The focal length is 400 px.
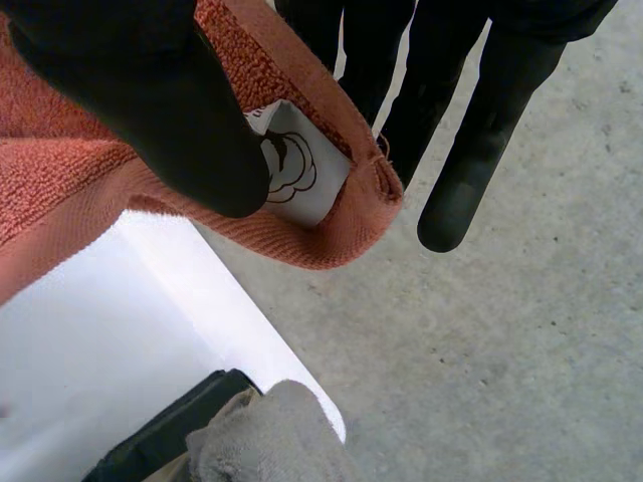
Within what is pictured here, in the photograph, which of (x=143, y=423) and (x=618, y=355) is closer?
(x=143, y=423)

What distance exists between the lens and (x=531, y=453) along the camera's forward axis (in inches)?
25.27

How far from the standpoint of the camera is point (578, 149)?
1.821 feet

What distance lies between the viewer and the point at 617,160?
54.5 cm

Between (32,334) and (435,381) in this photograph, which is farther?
(435,381)

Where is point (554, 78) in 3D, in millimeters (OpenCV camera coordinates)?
(329, -222, 546)

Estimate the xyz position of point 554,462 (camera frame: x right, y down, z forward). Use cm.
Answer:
(38.2, 36.4, 63.4)

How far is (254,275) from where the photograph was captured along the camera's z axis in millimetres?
730

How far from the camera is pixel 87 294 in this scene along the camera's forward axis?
18.31 inches

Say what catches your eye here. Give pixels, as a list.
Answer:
- white care label (296, 167)

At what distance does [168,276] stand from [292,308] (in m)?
0.229

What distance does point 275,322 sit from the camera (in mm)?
734

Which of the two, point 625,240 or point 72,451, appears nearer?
point 72,451

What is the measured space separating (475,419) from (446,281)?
24.2 cm

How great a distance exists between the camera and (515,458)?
65.0 cm

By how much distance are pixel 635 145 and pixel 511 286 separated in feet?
0.835

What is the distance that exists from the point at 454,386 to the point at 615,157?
42.2 centimetres

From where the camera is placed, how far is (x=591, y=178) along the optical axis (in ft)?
1.829
